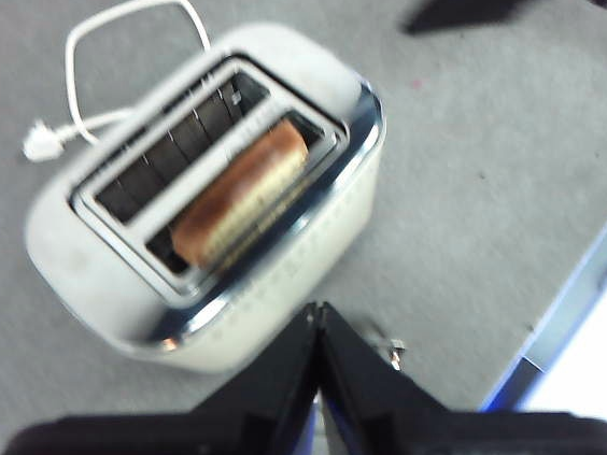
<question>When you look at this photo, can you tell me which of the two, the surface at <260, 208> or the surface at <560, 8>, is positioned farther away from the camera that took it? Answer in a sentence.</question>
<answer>The surface at <560, 8> is deeper.</answer>
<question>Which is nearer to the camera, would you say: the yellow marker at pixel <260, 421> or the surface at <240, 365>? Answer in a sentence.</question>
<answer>I can't answer that: there isn't a yellow marker in the photo.</answer>
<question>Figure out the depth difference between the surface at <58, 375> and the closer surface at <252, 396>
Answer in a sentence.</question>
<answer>It's 39.4 cm farther away.</answer>
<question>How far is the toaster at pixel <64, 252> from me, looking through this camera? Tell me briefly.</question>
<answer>Somewhere near 31.3 cm.</answer>
